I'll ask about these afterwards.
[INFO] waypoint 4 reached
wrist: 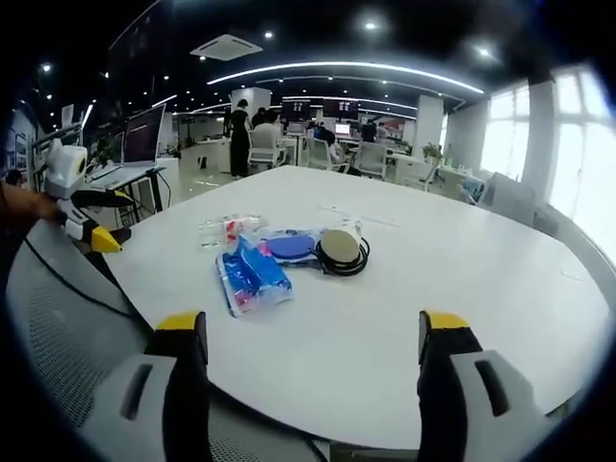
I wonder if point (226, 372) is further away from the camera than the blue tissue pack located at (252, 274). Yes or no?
no
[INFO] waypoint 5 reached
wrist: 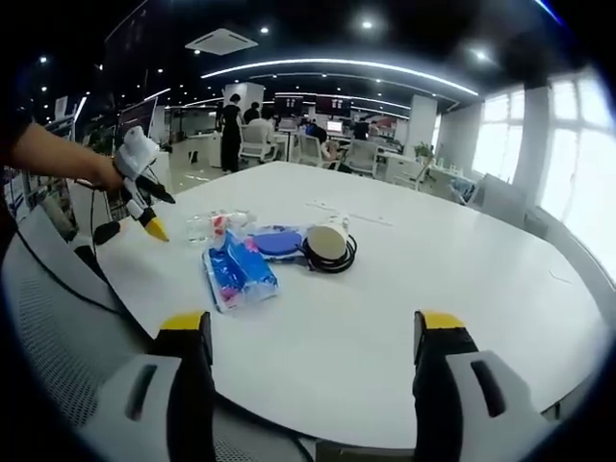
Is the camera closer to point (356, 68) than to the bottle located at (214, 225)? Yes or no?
no
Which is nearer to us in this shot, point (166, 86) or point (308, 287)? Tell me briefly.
point (308, 287)
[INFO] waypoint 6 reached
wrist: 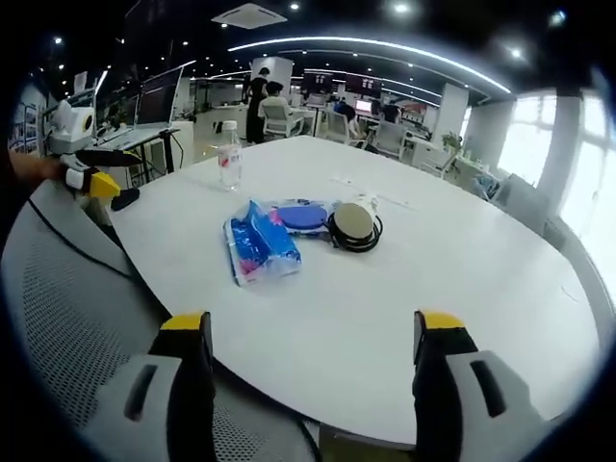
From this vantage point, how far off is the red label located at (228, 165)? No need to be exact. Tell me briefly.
Estimated at 45 cm.
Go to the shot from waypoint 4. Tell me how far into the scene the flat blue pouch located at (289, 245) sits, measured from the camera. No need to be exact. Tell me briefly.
42 cm or so.
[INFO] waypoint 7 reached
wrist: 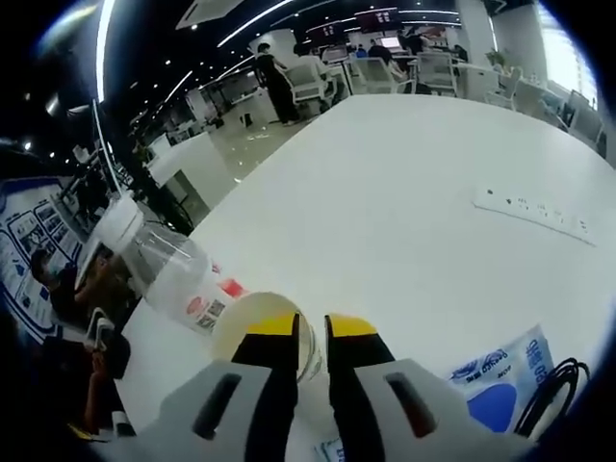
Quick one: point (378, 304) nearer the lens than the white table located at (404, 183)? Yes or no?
yes
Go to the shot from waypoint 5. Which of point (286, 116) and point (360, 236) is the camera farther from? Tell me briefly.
Point (286, 116), I'd say.
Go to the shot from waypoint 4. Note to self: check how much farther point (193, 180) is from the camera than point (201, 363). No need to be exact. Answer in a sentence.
Point (193, 180) is farther by 350 cm.
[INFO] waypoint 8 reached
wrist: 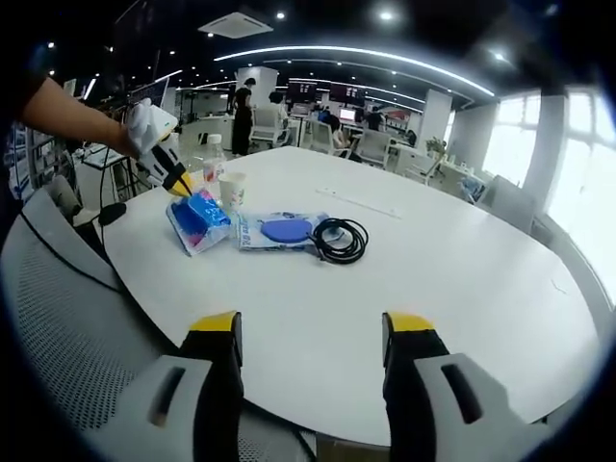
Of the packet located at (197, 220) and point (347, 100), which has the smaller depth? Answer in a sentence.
It's the packet located at (197, 220).
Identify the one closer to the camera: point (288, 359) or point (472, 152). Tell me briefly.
Point (288, 359).
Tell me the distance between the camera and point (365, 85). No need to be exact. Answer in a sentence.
I'd say 449 cm.
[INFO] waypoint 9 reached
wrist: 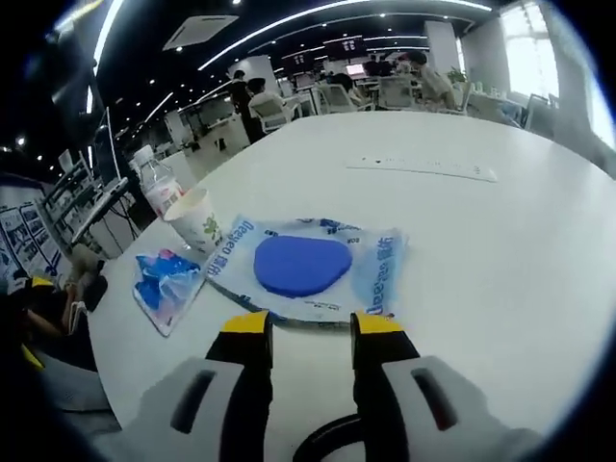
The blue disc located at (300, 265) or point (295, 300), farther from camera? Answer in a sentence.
The blue disc located at (300, 265) lies farther out.
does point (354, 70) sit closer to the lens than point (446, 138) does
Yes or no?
no
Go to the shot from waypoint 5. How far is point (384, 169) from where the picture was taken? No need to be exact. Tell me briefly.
Maybe 300 cm.
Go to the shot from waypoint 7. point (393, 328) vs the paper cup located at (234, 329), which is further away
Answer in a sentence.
Point (393, 328) is further.
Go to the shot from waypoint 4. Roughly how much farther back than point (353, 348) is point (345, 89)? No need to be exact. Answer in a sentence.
Depth difference is 475 cm.
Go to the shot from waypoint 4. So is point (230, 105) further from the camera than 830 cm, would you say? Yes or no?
no
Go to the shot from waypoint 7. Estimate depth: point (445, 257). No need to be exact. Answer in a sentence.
The depth is 18 cm.
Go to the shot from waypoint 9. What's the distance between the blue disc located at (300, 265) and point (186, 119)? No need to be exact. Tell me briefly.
roughly 641 cm
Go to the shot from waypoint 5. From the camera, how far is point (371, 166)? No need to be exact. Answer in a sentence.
The depth is 302 cm.
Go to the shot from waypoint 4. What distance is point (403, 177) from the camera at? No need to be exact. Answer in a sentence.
Point (403, 177) sits about 284 cm away.
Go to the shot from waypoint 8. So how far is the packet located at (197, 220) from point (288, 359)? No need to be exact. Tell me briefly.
Straight line: 27 cm.
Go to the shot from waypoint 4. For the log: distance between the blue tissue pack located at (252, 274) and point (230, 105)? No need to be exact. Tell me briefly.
Estimated: 663 cm.
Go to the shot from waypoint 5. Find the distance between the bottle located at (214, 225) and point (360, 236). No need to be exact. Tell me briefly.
roughly 35 cm
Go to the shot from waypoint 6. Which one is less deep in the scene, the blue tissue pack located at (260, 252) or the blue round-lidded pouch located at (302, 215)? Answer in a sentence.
That would be the blue tissue pack.
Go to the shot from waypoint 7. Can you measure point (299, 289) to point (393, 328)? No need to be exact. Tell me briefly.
Around 10 cm, point to point.
